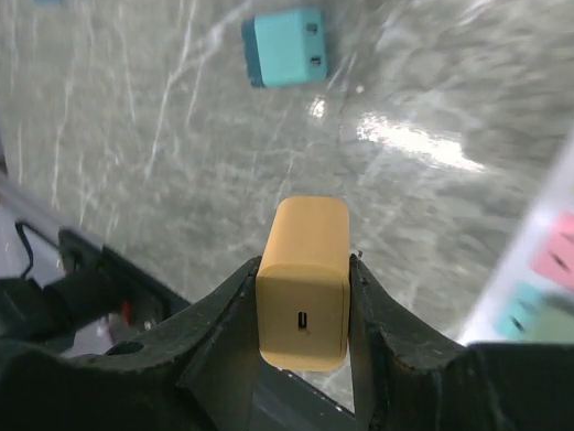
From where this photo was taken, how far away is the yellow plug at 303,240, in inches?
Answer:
Its depth is about 5.2 inches.
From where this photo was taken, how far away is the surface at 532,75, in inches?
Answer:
Its depth is about 7.8 inches.
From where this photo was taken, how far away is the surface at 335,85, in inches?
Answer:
Its depth is about 10.5 inches.
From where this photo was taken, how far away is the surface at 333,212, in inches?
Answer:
Its depth is about 5.8 inches.
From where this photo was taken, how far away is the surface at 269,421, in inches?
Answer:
Its depth is about 2.7 inches.
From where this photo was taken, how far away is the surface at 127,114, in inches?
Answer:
Its depth is about 16.1 inches.
